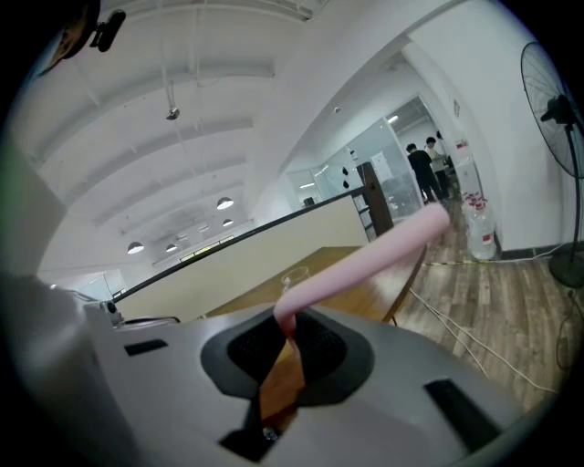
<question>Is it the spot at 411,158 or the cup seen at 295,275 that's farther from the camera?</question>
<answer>The spot at 411,158 is further.</answer>
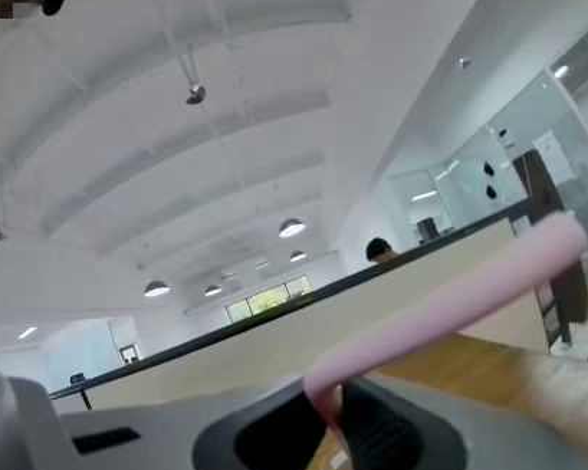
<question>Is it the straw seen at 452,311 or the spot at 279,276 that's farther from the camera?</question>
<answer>The spot at 279,276 is further.</answer>
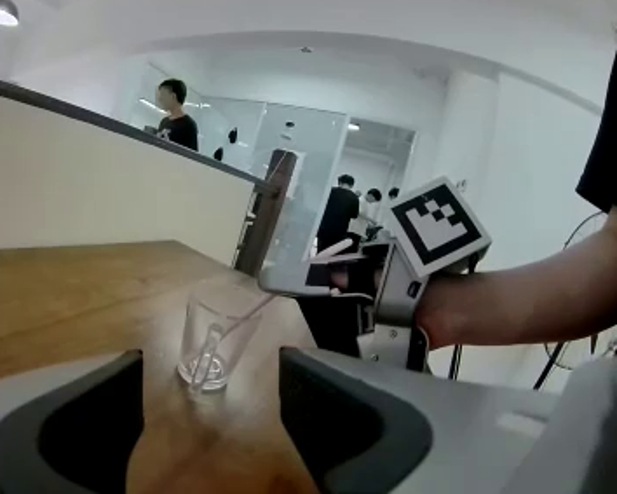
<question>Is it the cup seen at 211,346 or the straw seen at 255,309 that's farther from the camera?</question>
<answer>The straw is further.</answer>
